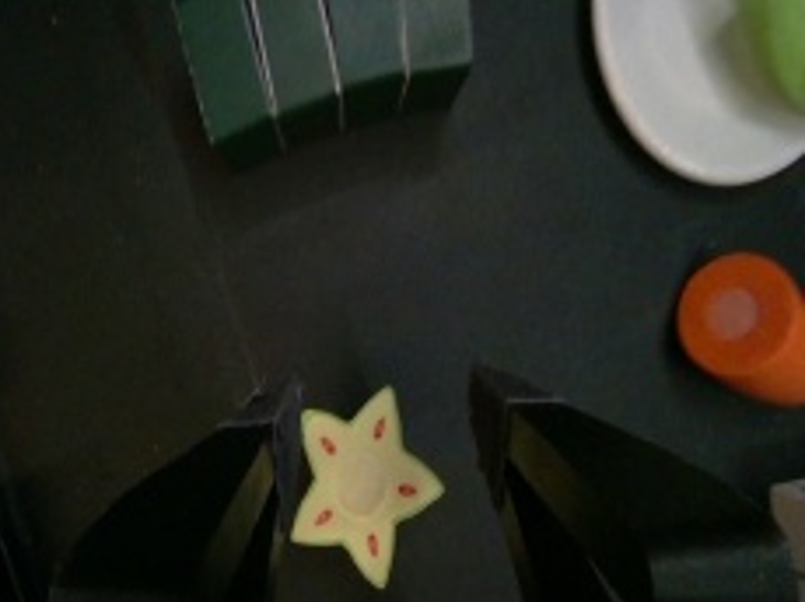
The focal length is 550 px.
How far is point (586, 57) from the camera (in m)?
0.215
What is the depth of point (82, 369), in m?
0.215
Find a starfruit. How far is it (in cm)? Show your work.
Location: (362, 481)
Opposite edges: (314, 480), (443, 491)
Size in the image = sqrt((443 - 314)**2 + (491 - 480)**2) = 129 px
Physical size ~ 4.2 cm
Depth = focal length * physical size / size in the image = 550 * 4.2 / 129 = 17.9 cm
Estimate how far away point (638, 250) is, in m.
0.215
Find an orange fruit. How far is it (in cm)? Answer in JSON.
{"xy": [743, 323], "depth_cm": 19.8}
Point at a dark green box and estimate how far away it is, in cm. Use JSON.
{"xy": [330, 26], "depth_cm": 17.5}
